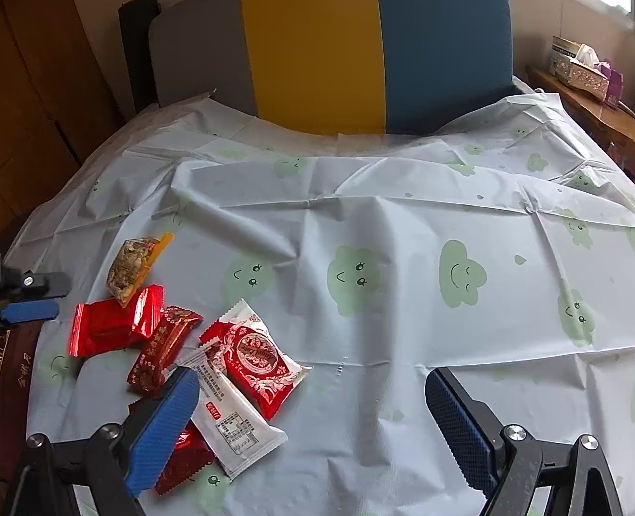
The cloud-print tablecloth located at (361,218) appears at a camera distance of 28.2 cm.
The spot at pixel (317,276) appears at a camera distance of 24.9 cm.
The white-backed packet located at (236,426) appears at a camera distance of 16.4 cm.
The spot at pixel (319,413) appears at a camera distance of 17.8 cm.
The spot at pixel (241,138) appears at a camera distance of 65.1 cm.
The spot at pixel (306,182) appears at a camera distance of 33.1 cm.
